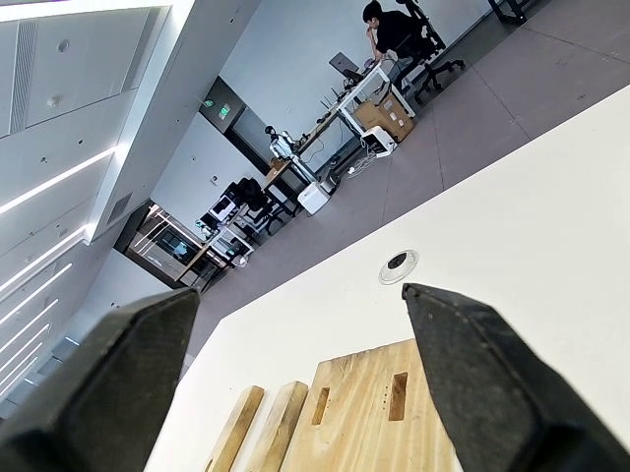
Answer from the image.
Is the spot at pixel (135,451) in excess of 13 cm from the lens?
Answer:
No.
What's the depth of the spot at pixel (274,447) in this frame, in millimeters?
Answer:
Approximately 301 mm.
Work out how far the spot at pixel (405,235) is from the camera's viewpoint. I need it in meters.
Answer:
I'd estimate 0.451 m.
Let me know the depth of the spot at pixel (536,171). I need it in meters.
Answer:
About 0.337 m.
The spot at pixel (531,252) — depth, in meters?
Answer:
0.275 m from the camera.
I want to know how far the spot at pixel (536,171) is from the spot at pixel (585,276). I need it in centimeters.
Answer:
~16.8 cm
